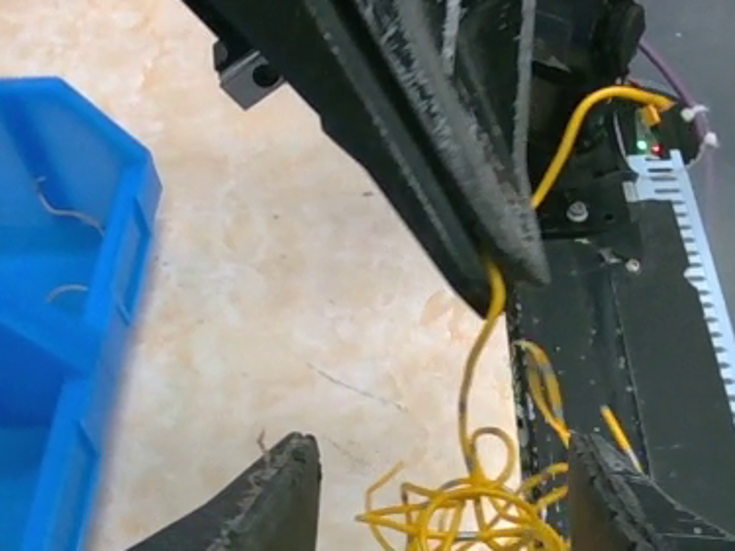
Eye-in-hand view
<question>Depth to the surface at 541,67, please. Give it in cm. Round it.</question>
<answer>54 cm.</answer>
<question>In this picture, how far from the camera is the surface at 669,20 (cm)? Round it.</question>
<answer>68 cm.</answer>
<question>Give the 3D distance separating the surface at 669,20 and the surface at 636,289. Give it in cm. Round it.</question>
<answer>28 cm.</answer>
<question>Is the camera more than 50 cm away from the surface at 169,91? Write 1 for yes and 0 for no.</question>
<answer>1</answer>
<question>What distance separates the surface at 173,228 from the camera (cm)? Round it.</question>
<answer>58 cm.</answer>
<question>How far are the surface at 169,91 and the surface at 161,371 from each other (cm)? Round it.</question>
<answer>26 cm.</answer>
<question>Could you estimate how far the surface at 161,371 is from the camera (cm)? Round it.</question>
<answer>51 cm.</answer>
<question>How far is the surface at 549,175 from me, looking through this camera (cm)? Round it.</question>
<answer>55 cm.</answer>
